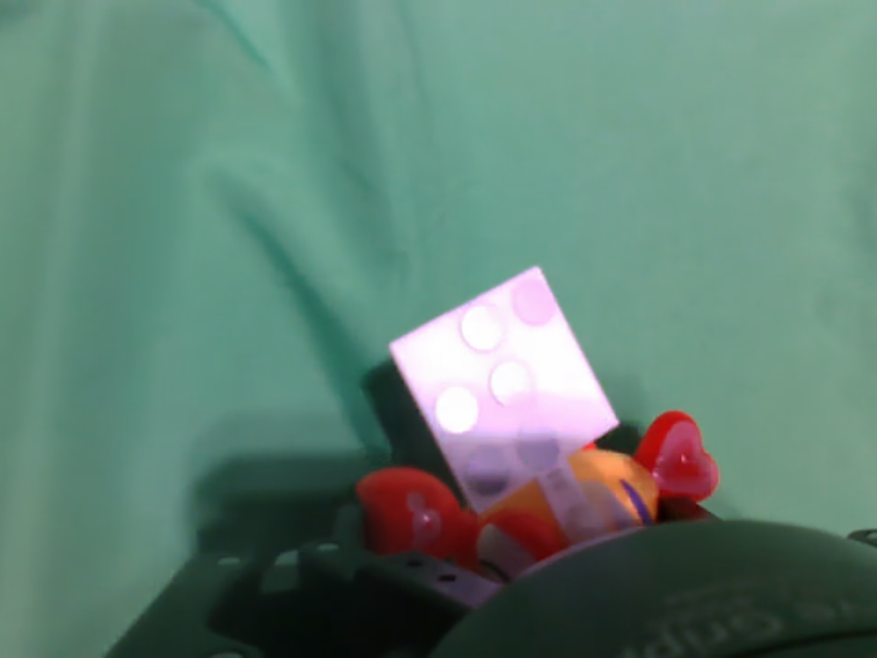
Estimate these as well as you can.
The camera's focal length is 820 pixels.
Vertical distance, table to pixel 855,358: 0 millimeters.
